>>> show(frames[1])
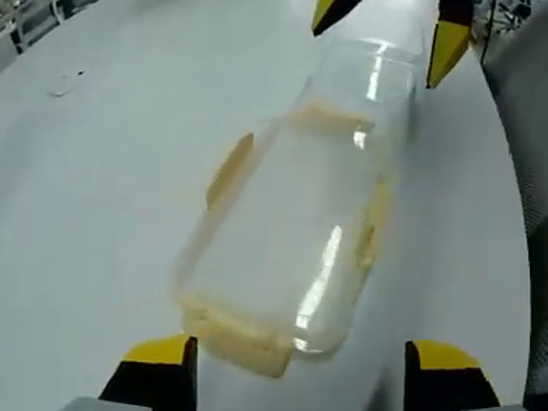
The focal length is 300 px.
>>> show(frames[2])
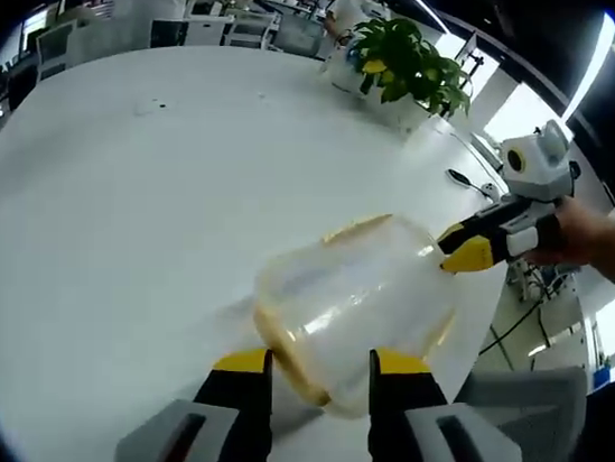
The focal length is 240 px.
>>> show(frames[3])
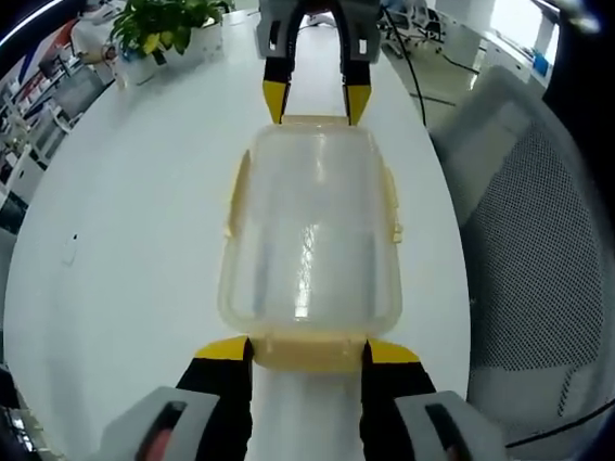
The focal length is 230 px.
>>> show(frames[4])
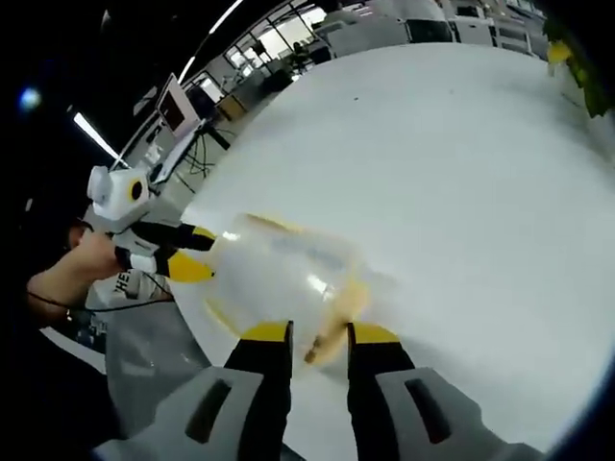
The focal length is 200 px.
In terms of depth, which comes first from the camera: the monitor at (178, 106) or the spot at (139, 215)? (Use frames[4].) the spot at (139, 215)
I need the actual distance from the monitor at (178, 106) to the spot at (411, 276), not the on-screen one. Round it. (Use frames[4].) 89 centimetres
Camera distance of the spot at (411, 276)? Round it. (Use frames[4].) 17 centimetres
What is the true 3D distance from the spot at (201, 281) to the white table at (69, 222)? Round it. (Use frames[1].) 14 centimetres
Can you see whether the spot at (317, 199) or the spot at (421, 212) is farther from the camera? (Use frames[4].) the spot at (317, 199)
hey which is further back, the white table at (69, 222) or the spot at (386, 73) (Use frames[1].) the spot at (386, 73)
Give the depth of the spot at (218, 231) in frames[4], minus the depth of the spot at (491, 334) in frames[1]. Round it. 26 centimetres
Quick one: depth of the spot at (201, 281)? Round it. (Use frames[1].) 18 centimetres
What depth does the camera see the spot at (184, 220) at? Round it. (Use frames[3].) 25 centimetres
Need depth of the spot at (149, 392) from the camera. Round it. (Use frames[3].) 16 centimetres
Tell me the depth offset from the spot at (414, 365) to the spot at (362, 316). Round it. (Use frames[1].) 8 centimetres
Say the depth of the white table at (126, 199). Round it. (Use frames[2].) 20 centimetres
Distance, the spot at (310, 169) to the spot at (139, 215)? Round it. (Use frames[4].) 27 centimetres
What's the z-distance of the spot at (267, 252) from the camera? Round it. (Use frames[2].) 23 centimetres
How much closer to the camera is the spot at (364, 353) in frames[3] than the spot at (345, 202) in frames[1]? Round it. 11 centimetres
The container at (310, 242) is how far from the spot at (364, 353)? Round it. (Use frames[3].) 10 centimetres
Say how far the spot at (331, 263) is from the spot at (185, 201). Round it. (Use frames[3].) 21 centimetres
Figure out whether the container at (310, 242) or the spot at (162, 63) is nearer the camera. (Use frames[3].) the container at (310, 242)
